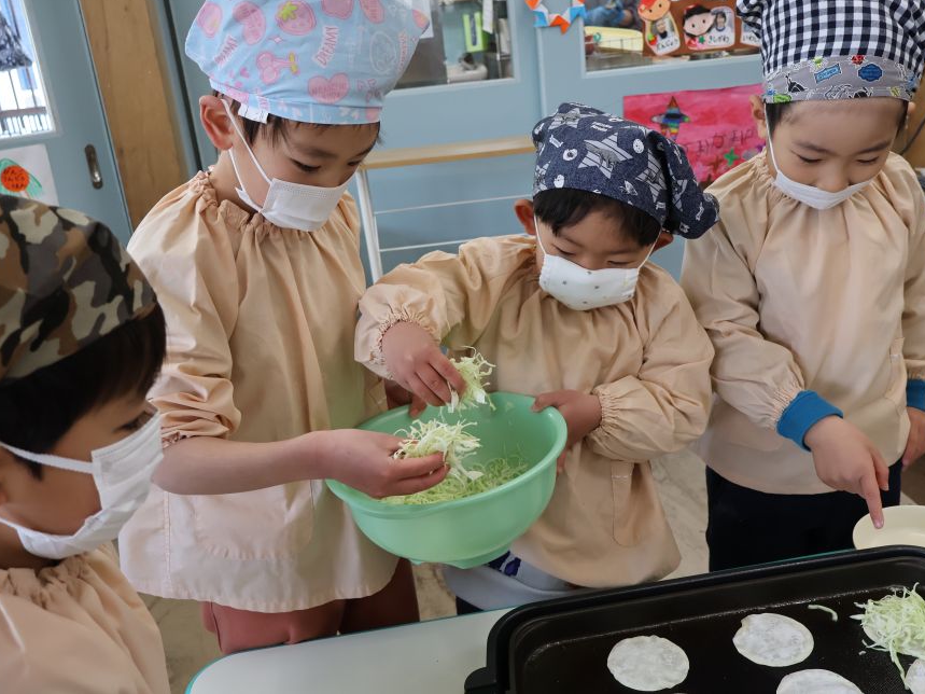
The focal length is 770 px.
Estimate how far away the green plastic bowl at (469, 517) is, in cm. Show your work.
Edges: (325, 482), (555, 482)
Physical span ~ 25.1 cm
Span in the image = 555 - 325 = 230 px
Depth = focal length * physical span / span in the image = 770 * 25.1 / 230 = 84.0 cm
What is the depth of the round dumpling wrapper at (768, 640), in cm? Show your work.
Edges: (735, 632), (813, 649)
Physical span ~ 9.6 cm
Span in the image = sqrt((813 - 735)**2 + (649 - 632)**2) = 80 px
Depth = focal length * physical span / span in the image = 770 * 9.6 / 80 = 92.4 cm
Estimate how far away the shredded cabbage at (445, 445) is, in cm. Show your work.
Edges: (394, 454), (480, 476)
Physical span ~ 11.1 cm
Span in the image = sqrt((480 - 394)**2 + (476 - 454)**2) = 89 px
Depth = focal length * physical span / span in the image = 770 * 11.1 / 89 = 96.0 cm
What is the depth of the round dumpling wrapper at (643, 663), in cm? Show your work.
Edges: (606, 664), (690, 664)
Physical span ~ 9.8 cm
Span in the image = 690 - 606 = 84 px
Depth = focal length * physical span / span in the image = 770 * 9.8 / 84 = 89.8 cm
